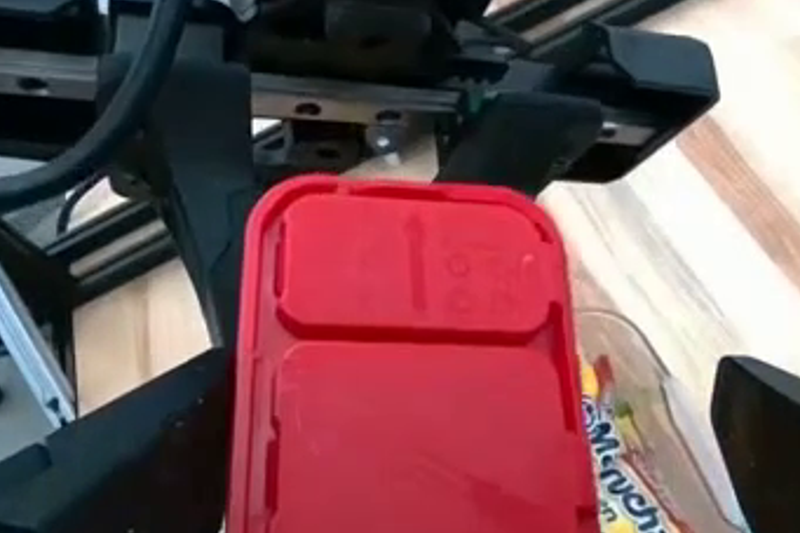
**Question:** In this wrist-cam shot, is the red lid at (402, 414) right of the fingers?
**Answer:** No

